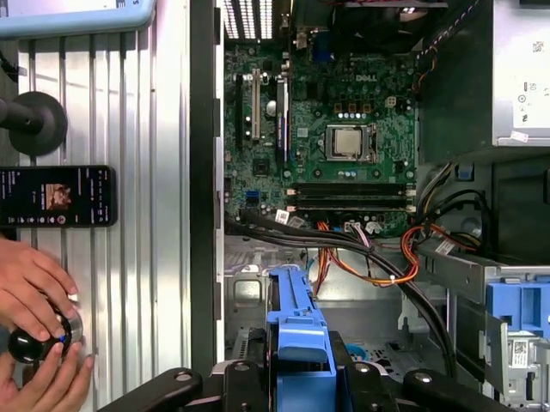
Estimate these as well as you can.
What's the front-to-back distance from pixel (289, 64) to pixel (93, 247), relative to the camera? [cm] Tell me briefly.
=> Pixel (93, 247) is 8.6 centimeters farther back.
distance from camera to the phone @ (56, 196)? [cm] Tell me briefly.
=> About 43.3 centimeters from the camera.
How far does the camera sit from pixel (211, 396)? [cm] Tell me briefly.
=> The camera is 10.1 centimeters from pixel (211, 396).
Has pixel (456, 181) got more than 31 centimeters of space between it and the camera? Return a boolean.
=> true
Next: depth of pixel (1, 243) minus depth of pixel (167, 375). [cm] Tell me briefly.
=> The gap is 32.7 centimeters.
distance from camera to pixel (26, 34)? [cm] Tell me briefly.
=> Depth: 42.0 centimeters.
